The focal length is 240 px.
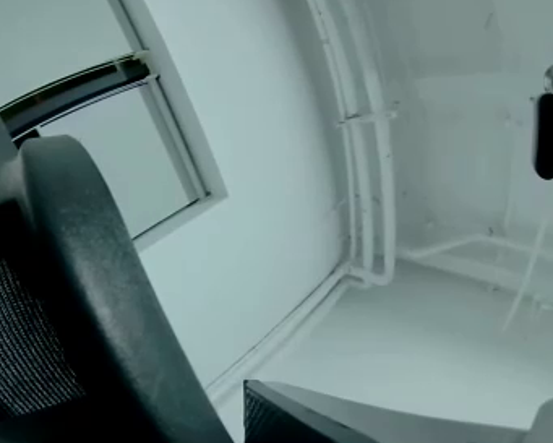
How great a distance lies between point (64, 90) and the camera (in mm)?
775

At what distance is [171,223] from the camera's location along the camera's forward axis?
3.728 feet

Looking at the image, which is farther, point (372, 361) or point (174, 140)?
point (372, 361)

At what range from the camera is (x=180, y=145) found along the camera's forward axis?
119.4 cm

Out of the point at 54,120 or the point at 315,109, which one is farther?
the point at 315,109

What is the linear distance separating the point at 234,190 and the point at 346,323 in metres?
1.463

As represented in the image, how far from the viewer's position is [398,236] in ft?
7.851

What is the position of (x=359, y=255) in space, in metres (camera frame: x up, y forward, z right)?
(-0.277, 2.147, 0.715)

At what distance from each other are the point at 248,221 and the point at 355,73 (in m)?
1.151

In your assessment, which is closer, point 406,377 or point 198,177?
point 198,177

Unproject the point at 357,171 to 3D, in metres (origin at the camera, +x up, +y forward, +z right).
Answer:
(0.355, 1.787, 0.572)

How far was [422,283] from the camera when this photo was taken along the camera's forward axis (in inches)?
88.53

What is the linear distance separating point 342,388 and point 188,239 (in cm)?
144.3

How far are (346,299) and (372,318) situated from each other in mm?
300

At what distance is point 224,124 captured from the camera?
1195 mm

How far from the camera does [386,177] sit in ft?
5.490

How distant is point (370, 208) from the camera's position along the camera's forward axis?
1.859m
